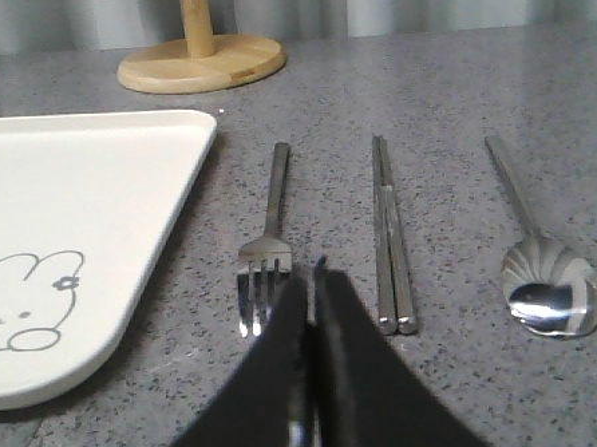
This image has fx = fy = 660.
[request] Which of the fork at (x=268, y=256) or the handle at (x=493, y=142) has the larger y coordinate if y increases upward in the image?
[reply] The handle.
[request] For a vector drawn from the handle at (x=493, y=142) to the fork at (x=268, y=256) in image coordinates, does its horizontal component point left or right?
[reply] Left.
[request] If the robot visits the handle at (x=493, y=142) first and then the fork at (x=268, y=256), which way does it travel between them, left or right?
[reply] Left.
